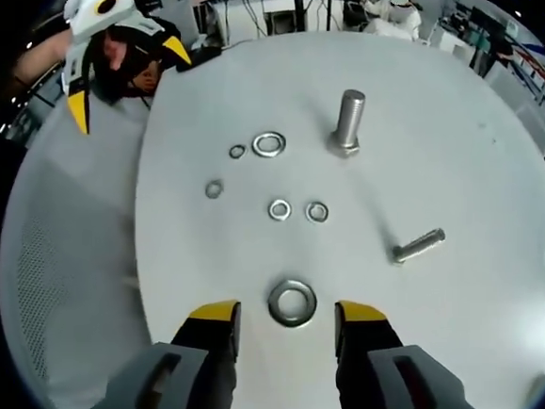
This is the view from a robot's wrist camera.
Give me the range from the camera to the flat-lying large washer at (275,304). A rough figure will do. The flat-lying large washer at (275,304) sits about 0.13 m away.
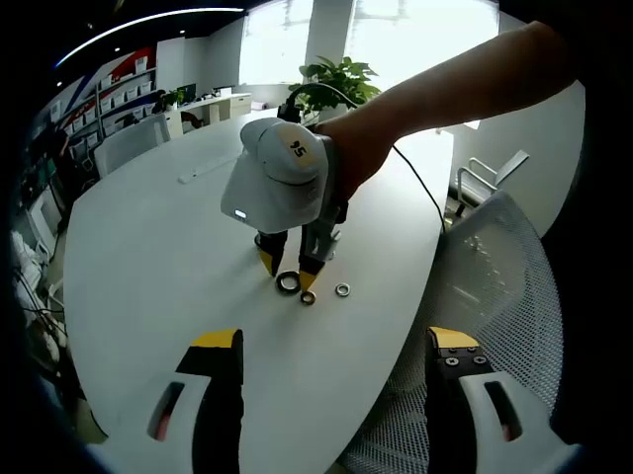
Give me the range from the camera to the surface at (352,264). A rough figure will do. The surface at (352,264) sits about 0.30 m away.
